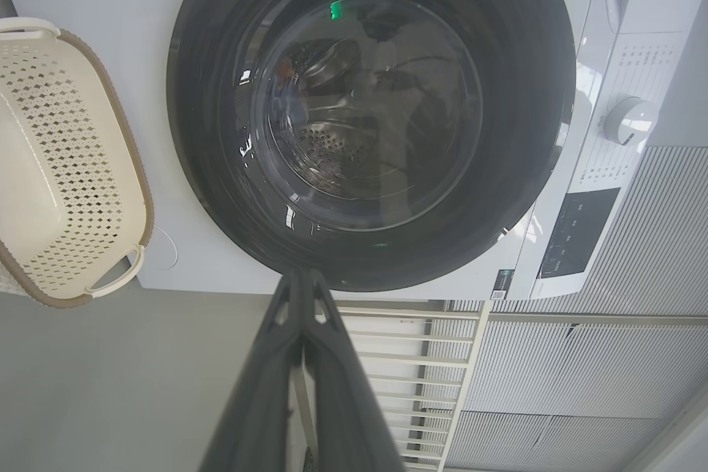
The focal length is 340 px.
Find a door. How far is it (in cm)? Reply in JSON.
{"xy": [202, 151], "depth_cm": 42.3}
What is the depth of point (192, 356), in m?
0.873
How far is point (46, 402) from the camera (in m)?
0.459
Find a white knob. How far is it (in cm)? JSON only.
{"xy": [629, 119], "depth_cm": 34.8}
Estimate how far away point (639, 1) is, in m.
0.298
